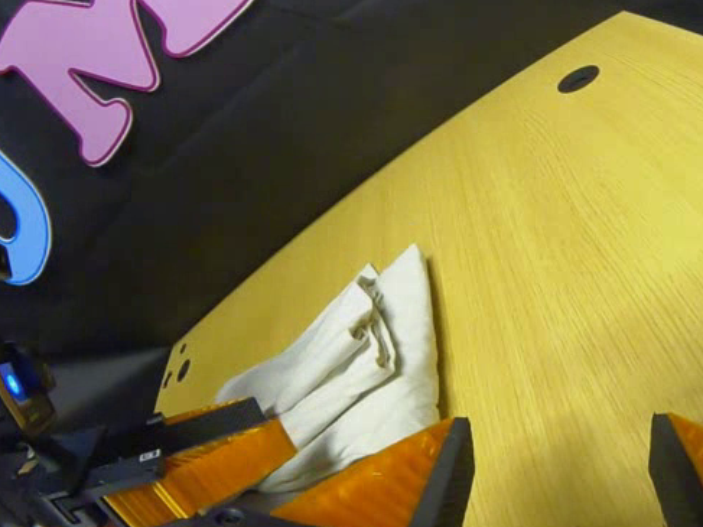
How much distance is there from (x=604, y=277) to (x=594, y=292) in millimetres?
13

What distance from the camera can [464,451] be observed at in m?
0.13

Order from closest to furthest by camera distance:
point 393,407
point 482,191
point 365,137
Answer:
point 393,407, point 482,191, point 365,137

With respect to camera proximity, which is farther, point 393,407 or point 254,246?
point 254,246

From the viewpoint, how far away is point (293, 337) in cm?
55.1

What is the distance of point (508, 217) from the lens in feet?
1.26

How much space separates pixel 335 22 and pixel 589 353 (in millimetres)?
533

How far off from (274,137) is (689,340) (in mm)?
597

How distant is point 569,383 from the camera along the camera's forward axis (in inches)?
9.31

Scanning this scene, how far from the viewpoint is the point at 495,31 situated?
1.772 ft

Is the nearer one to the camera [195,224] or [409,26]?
[409,26]

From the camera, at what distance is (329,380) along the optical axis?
399 mm

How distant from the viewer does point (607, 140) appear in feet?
1.15

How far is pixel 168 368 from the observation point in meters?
0.96

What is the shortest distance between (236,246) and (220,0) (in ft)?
1.43

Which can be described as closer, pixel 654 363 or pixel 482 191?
pixel 654 363

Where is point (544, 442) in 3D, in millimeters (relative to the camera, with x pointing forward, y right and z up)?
(226, 97, -116)

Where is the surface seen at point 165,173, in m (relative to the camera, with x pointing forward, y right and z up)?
(0.659, -0.297, 0.137)

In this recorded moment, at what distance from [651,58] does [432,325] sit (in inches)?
15.58

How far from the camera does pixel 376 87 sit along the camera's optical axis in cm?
59.9

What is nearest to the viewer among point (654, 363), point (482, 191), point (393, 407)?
point (654, 363)

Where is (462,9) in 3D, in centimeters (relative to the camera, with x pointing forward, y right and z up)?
(51.8, 11.6, 37.8)

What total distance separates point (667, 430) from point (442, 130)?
590 mm
